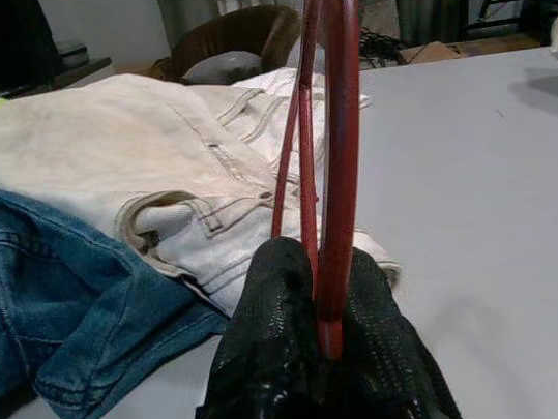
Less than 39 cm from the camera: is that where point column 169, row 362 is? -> Yes.
